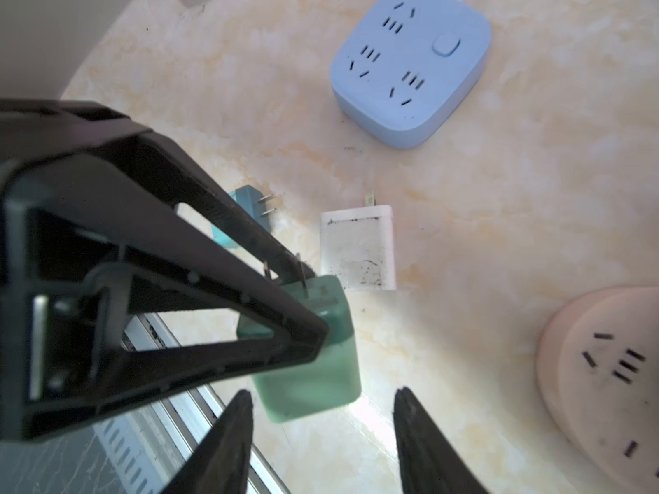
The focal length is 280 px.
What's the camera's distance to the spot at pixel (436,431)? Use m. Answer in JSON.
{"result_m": 0.075}
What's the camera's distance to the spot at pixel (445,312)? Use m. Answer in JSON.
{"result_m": 0.202}
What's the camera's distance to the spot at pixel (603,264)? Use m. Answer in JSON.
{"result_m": 0.180}
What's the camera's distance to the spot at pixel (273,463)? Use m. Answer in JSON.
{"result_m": 0.222}
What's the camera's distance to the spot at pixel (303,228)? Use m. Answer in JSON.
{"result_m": 0.246}
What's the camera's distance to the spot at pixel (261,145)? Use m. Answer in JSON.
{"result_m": 0.273}
